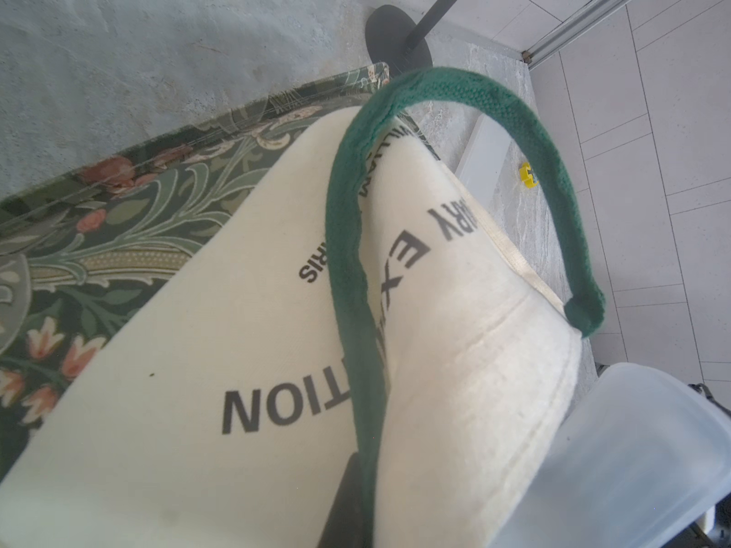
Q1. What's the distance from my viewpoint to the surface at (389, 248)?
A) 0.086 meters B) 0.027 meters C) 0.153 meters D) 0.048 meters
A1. A

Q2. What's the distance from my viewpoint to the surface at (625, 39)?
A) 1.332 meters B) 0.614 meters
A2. B

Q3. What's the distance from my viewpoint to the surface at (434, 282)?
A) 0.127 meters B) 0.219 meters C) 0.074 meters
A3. C

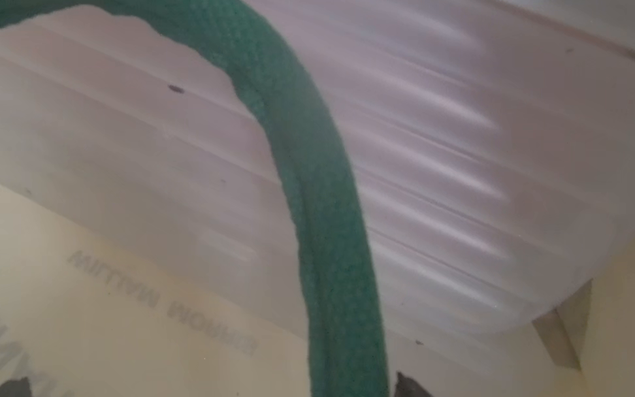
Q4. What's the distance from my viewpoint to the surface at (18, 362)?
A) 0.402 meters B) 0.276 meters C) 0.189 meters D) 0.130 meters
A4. D

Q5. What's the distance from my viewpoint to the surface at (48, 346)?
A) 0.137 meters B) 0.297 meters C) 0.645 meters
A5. A

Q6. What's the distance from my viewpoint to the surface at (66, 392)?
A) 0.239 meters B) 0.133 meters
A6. B

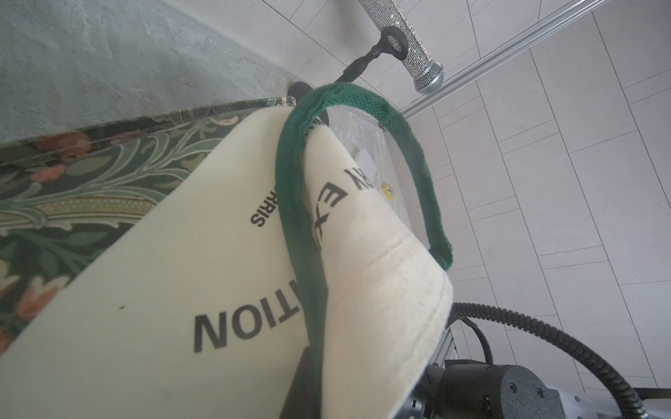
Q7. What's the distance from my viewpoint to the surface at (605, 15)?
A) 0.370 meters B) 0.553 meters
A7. B

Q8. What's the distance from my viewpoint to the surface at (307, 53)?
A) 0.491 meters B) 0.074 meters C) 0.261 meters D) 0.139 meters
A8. A

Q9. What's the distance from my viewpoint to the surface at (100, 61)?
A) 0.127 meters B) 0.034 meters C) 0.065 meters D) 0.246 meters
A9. D

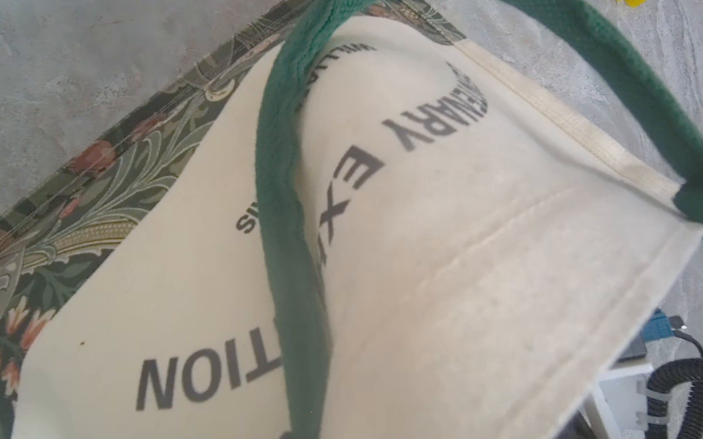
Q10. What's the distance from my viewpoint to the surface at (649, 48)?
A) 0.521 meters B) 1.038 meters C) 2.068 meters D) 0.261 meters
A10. A

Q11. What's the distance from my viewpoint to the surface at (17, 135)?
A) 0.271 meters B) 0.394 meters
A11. A

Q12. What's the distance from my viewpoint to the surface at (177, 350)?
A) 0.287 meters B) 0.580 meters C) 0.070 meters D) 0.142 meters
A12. D

